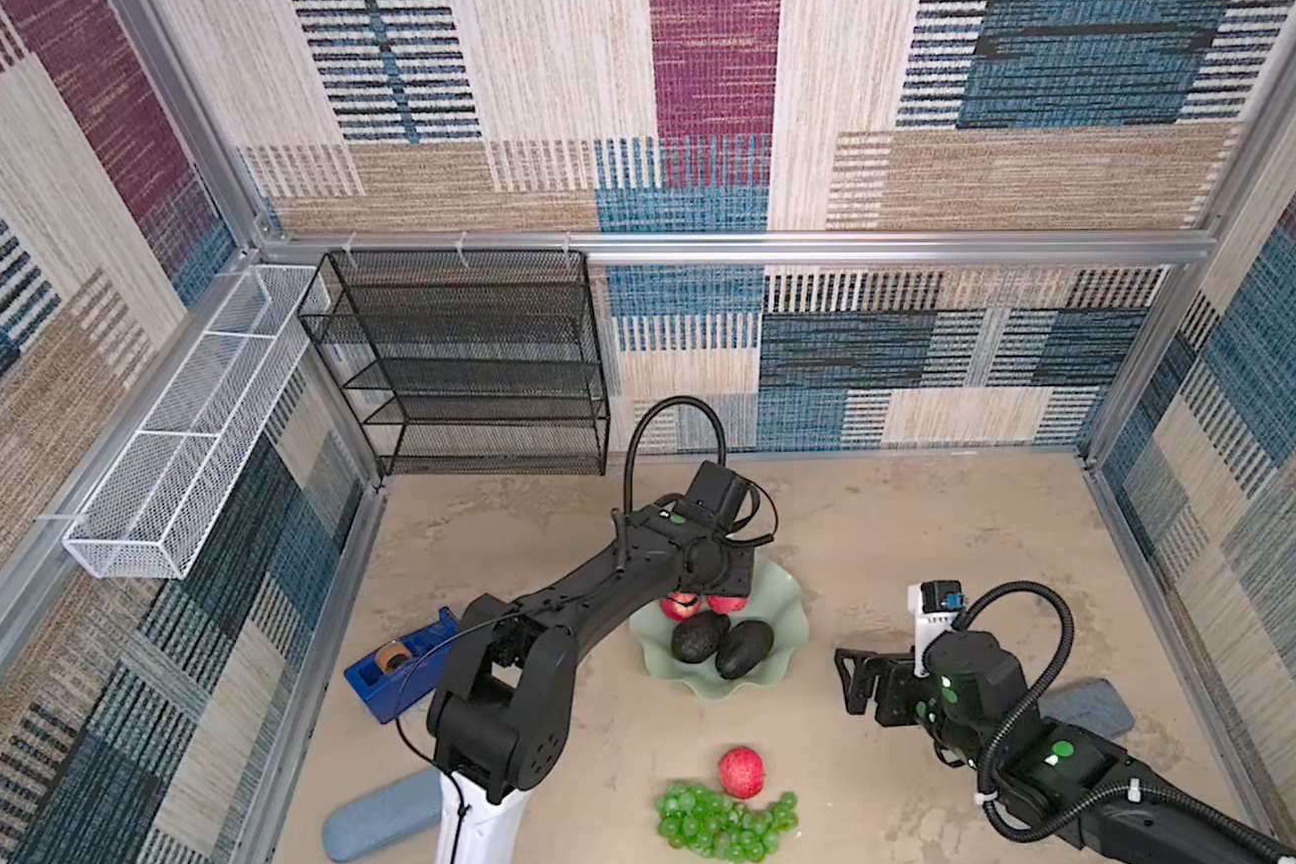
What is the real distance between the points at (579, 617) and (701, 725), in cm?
40.6
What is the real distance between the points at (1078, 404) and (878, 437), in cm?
31.6
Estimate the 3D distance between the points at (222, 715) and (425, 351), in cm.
55.6
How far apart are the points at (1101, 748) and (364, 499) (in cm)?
112.6
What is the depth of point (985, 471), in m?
1.219
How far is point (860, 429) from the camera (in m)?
1.248
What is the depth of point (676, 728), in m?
0.938
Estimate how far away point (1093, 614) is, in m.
1.040
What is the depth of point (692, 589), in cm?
90.2
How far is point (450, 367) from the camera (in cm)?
113.5
